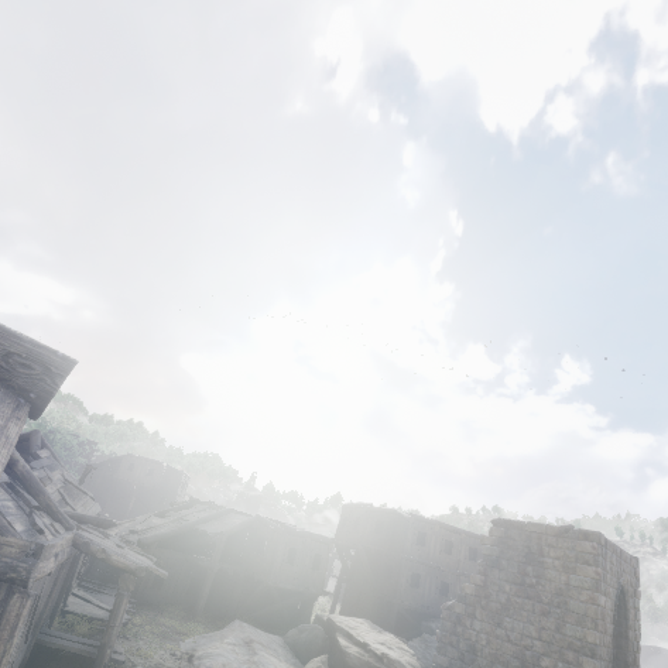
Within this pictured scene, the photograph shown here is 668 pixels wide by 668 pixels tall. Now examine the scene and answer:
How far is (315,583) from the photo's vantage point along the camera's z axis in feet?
86.8

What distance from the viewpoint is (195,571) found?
25609 millimetres

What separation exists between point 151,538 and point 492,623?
17.5 meters

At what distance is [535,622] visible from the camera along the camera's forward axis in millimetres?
16195

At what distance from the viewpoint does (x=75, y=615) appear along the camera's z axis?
54.6 ft

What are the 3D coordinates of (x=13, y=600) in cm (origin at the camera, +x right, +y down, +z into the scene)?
(-661, 557, 893)

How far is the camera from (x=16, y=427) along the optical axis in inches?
90.5

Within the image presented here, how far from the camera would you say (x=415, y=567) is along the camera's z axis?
98.8 feet

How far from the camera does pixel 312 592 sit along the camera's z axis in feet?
85.3

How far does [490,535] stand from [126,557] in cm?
1439

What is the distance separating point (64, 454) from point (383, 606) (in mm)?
50000

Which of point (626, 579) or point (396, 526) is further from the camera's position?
point (396, 526)

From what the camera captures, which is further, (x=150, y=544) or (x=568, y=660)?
(x=150, y=544)

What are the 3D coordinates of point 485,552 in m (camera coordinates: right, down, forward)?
(6.45, 9.46, 18.59)

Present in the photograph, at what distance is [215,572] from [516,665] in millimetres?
15474

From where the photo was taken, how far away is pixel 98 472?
2234 inches

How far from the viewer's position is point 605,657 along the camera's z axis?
15.2 meters

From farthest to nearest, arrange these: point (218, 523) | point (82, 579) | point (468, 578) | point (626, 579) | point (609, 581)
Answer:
point (468, 578) > point (218, 523) > point (82, 579) > point (626, 579) > point (609, 581)

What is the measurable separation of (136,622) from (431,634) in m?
17.7

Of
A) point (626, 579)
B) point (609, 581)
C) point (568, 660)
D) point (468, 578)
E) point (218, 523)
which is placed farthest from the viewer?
point (468, 578)

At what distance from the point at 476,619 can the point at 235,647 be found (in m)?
9.78

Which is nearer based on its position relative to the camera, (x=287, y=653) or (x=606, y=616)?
(x=606, y=616)

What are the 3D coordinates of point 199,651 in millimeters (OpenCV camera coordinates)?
(-5161, 12374, 16547)
